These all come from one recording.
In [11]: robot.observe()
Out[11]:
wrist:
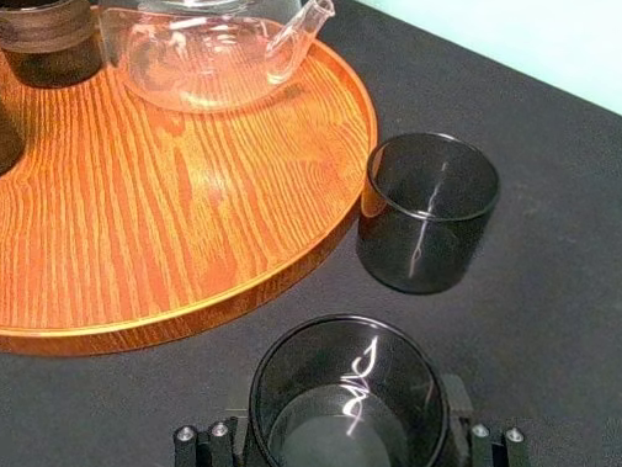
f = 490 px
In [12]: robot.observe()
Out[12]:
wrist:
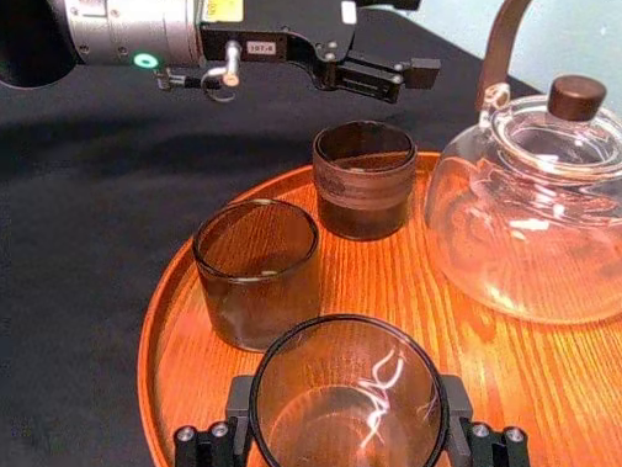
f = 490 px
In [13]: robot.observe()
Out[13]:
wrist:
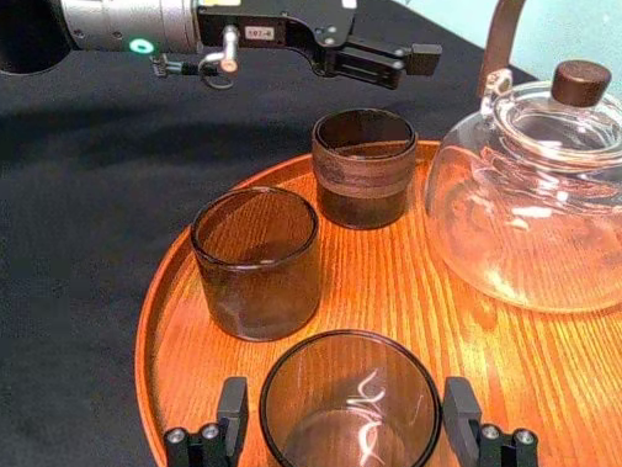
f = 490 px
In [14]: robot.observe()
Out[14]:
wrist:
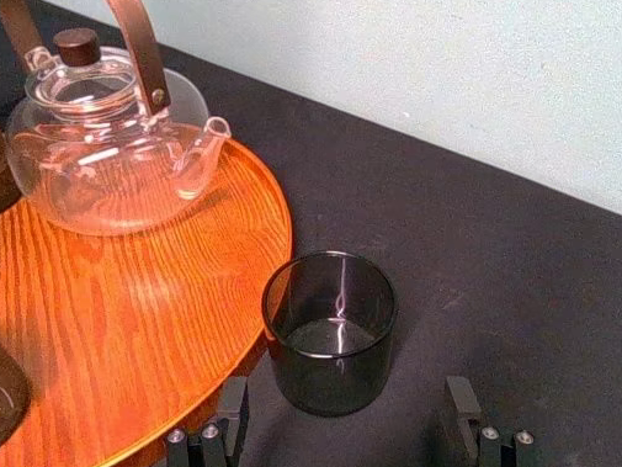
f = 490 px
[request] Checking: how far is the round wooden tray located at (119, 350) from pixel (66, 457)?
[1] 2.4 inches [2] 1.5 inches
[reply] 1
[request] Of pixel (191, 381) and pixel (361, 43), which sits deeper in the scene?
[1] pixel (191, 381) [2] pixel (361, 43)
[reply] 2
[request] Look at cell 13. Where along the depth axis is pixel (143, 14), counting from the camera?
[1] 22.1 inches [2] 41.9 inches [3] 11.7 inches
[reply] 3
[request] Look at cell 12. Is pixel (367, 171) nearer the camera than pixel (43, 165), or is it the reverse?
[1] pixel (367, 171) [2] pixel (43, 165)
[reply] 1
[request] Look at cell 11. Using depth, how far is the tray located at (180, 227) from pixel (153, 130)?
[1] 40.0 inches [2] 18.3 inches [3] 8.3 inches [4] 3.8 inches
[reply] 4
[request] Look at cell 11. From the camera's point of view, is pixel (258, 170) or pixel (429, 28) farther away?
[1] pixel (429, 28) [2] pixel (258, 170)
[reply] 1
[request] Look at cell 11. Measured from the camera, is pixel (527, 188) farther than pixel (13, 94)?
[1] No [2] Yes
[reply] 1
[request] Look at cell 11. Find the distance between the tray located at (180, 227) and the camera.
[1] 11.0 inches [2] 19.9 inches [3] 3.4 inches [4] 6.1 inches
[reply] 1
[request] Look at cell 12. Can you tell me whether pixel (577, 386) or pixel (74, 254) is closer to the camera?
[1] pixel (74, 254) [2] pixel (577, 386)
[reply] 2
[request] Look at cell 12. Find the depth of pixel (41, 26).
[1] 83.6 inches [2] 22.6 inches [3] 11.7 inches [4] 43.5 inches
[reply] 3
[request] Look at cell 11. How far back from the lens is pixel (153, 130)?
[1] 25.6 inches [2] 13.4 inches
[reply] 2
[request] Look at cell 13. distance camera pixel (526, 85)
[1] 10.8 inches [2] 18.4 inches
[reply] 1
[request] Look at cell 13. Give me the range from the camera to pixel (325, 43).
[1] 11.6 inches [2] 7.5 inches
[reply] 1
